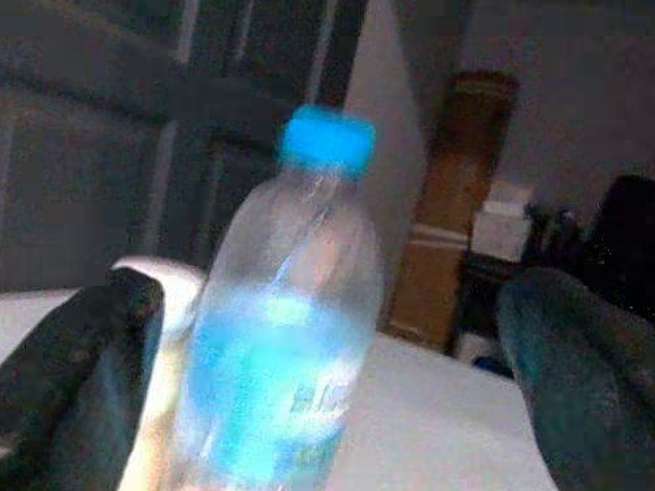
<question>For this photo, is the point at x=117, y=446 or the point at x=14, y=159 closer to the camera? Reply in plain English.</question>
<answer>The point at x=117, y=446 is the nearer one.</answer>
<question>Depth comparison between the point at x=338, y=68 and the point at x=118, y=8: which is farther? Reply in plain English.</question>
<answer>The point at x=338, y=68, it's more distant.</answer>
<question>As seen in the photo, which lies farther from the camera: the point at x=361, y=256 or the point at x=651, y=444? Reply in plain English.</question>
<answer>The more distant is the point at x=361, y=256.</answer>
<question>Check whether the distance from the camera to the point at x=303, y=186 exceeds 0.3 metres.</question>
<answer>no</answer>
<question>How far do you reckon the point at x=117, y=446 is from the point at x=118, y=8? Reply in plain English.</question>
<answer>That's roughly 0.635 metres.</answer>
